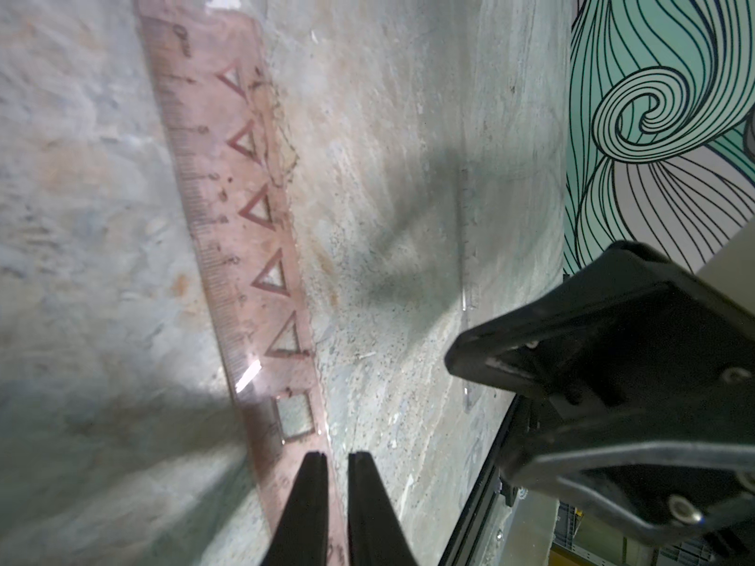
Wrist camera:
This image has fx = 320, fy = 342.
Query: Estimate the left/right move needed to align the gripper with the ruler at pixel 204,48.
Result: About 3.3 cm to the left, I think.
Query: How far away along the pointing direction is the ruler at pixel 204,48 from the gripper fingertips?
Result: 3.1 cm.
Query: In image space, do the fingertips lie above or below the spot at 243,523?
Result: The fingertips appear above the spot at 243,523 in the shot.
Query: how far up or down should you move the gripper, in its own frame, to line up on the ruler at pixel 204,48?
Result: Go 10.2 cm up.
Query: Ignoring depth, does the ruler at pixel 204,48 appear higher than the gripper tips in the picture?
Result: Yes.
